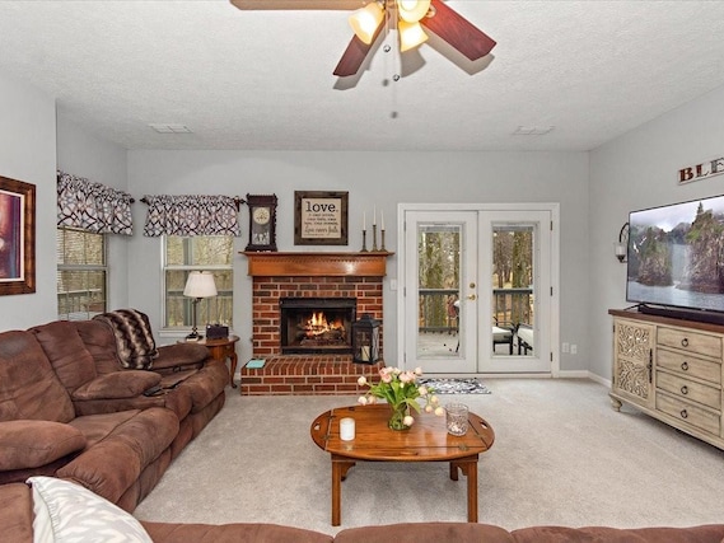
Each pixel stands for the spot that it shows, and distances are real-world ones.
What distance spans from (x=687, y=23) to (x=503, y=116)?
1471 millimetres

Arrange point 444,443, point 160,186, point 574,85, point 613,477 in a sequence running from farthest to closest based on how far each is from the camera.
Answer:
point 160,186 > point 574,85 > point 613,477 > point 444,443

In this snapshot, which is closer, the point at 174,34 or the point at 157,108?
the point at 174,34

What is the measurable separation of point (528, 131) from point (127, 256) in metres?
4.63

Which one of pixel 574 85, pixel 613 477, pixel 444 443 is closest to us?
pixel 444 443

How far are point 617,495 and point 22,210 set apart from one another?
4301mm

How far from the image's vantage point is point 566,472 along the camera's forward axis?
8.50ft

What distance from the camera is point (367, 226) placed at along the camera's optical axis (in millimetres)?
4728

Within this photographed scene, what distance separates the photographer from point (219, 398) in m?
3.64

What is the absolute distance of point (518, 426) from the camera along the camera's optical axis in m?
3.33

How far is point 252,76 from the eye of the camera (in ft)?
9.46

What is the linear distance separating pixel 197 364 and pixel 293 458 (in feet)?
4.65

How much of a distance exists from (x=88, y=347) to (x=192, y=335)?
53.3 inches

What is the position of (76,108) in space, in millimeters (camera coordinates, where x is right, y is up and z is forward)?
(-2466, 1407, 3418)

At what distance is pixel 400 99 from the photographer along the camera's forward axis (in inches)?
129

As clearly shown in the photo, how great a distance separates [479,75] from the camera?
288 centimetres

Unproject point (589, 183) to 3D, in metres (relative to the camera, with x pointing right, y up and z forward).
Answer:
(2.71, 1.05, 4.81)

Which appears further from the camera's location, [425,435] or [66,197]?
[66,197]

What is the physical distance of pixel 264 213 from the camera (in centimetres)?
464

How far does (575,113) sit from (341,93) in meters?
2.13

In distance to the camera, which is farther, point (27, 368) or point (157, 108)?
point (157, 108)

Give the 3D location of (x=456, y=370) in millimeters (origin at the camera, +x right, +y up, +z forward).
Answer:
(1125, -1191, 4810)

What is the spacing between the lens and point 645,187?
393 cm
